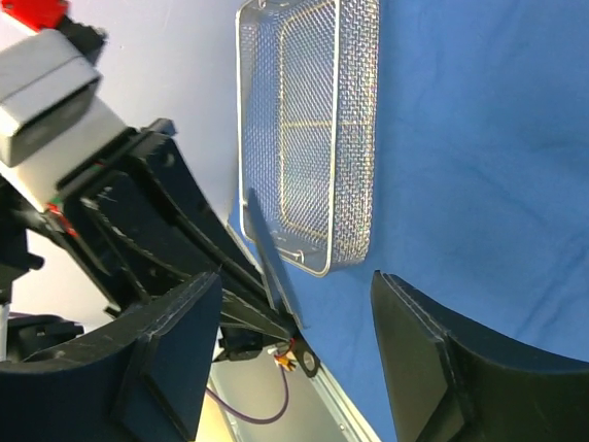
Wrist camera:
Query: If you measured from the camera, would point (30, 317) or point (127, 326) be closer?
Result: point (127, 326)
Query: Camera-to-point (408, 130) range, in cm? Just the number.
Result: 41.8
Query: What's the depth to point (168, 158), in cm? Just the number.
Result: 20.1
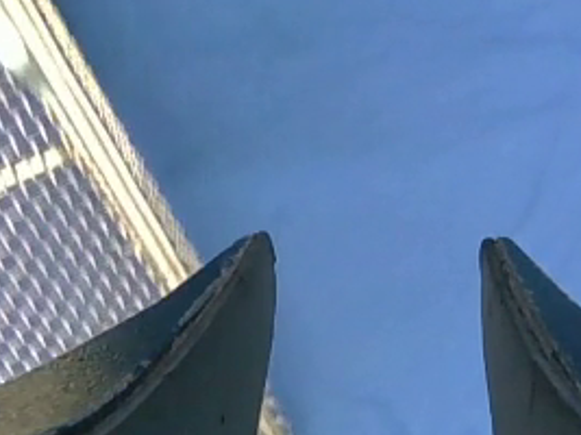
Query: If you measured from the camera, would point (427, 29) or point (307, 396) be closer?
Result: point (427, 29)
Query: Camera-to-point (545, 375) range, in cm? Just the number.
Result: 8.4
Query: What's the depth to point (355, 207), in cm? Just the number.
Result: 32.3
